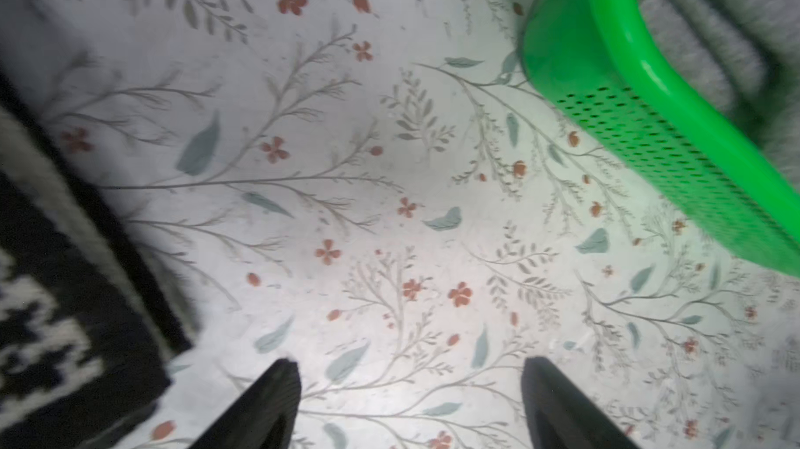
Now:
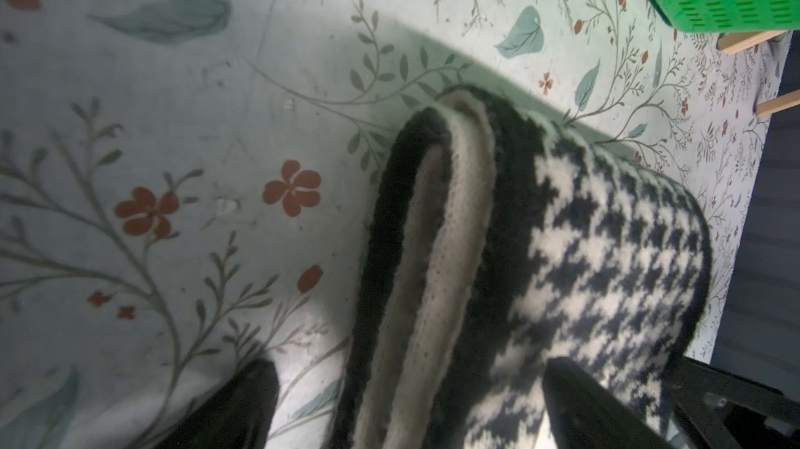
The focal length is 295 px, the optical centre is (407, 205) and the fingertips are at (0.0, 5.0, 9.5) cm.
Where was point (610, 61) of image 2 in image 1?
[663, 265]
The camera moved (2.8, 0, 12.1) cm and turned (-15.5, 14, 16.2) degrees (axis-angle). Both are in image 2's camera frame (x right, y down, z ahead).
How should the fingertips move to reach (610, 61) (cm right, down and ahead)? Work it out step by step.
Same point in image 1: (663, 265)
Lens distortion: small, but non-square pixels can throw off triangulation
Estimated depth ≈ 17.7 cm
Right of the camera ≈ 12.2 cm
Down from the camera ≈ -8.1 cm
From the fingertips = (right, down, depth) - fingertips = (12.2, -8.1, 17.7) - (0.0, 5.0, 9.5) = (12.2, -13.1, 8.2) cm
Would the fingertips close on that exact spot? no
